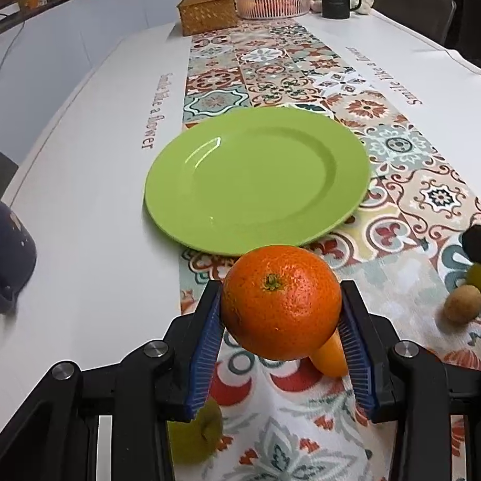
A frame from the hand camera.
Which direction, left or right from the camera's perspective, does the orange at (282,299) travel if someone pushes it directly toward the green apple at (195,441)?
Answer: Left
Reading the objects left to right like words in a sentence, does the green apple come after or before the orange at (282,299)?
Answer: Before
